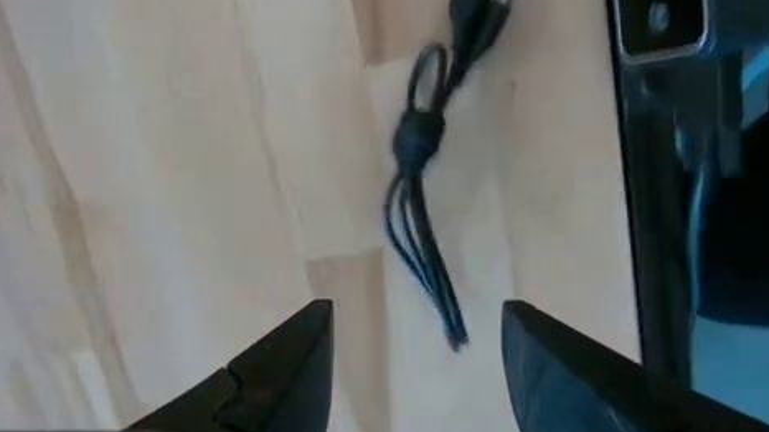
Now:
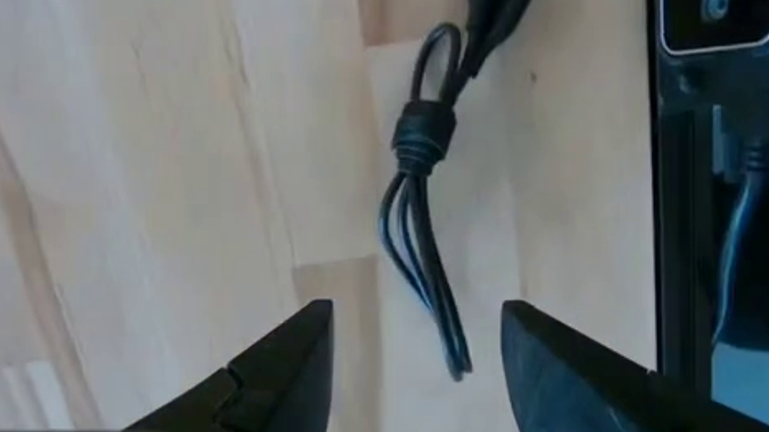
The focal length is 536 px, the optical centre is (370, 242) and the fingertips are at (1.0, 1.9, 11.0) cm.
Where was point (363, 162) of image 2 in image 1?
[367, 166]
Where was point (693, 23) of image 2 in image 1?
[643, 34]
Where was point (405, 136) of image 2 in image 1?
[402, 141]
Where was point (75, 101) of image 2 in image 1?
[117, 120]
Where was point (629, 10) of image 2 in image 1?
[593, 25]
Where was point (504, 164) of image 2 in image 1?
[490, 163]
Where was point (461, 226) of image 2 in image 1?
[457, 220]
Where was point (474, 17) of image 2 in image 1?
[458, 38]
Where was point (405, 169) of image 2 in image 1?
[403, 170]
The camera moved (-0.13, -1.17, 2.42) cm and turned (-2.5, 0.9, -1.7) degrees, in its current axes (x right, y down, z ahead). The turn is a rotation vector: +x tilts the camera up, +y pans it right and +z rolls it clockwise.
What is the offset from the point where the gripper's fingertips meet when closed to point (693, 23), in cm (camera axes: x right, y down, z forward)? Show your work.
Match in image 1: (643, 34)
Lens distortion: small
Corrected for the turn = (643, 34) rotated by (2.5, -0.9, 1.7) degrees = (644, 17)
Shift in x = 644 - 693 = -49 px
Pixels from centre = 644 - 370 = 274 px
Depth = (focal length · move right - pixels from centre · move ahead) / shift = (536 · (-0.13) - 274 · 2.42) / (-49) = (-69.68 - 663.08) / (-49) = -732.76 / (-49) = 15.0 cm
Right of the camera ≈ 9.2 cm
Down from the camera ≈ -6.2 cm
Offset = (right, down, depth) - fingertips = (9.2, -6.2, 15.0) - (1.0, 1.9, 11.0) = (8.2, -8.1, 4.0) cm
Would the fingertips close on that exact spot? no
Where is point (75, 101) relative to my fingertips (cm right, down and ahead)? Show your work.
Match in image 1: (117, 120)
Lens distortion: small
Corrected for the turn = (117, 120) rotated by (2.5, -0.9, 1.7) degrees = (108, 86)
Shift in x = 108 - 75 = 33 px
Pixels from centre = 108 - 370 = -262 px
Depth = (focal length · move right - pixels from centre · move ahead) / shift = (536 · (-0.13) - (-262) · 2.42) / 33 = (-69.68 - (-634.04)) / 33 = 564.36 / 33 = 17.1 cm
Right of the camera = (x - centre x) · depth / focal length = (75 - 370) · 17.1 / 536 = -9.4 cm
Down from the camera = (y - centre y) · depth / focal length = (101 - 242) · 17.1 / 536 = -4.5 cm
Offset = (right, down, depth) - fingertips = (-9.4, -4.5, 17.1) - (1.0, 1.9, 11.0) = (-10.4, -6.4, 6.1) cm
Would the fingertips close on that exact spot? no
